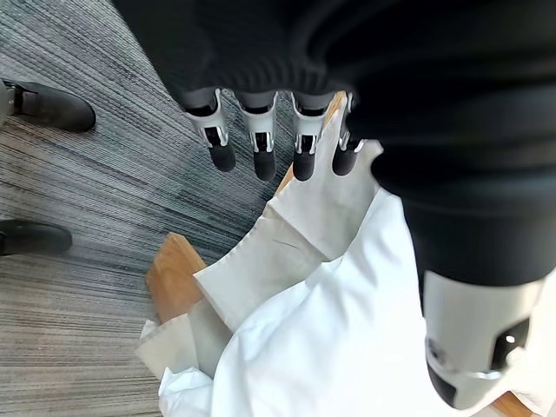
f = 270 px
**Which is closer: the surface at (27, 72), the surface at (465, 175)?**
the surface at (465, 175)

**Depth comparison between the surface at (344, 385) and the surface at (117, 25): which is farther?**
the surface at (117, 25)

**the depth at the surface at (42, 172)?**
about 50.6 centimetres

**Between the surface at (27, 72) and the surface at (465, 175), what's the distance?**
about 64.1 centimetres

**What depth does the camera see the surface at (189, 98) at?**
about 9.4 centimetres

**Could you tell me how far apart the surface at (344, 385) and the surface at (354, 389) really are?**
about 1.0 centimetres

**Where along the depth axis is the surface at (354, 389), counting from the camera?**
about 25.2 centimetres

